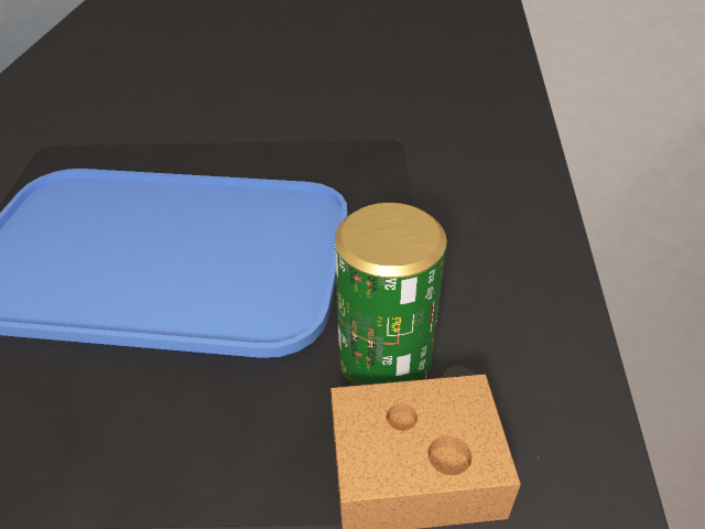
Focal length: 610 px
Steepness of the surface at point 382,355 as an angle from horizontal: 90 deg
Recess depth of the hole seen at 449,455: 0.012 metres
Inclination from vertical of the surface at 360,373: 0 deg
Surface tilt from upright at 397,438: 90 deg
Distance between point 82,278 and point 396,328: 0.287 metres
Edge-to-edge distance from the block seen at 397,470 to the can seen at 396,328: 0.015 metres
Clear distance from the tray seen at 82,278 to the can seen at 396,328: 0.022 metres
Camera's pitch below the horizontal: 43 deg
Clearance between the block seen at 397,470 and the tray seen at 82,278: 0.068 metres
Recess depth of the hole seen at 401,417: 0.010 metres
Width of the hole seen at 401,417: 0.018 metres
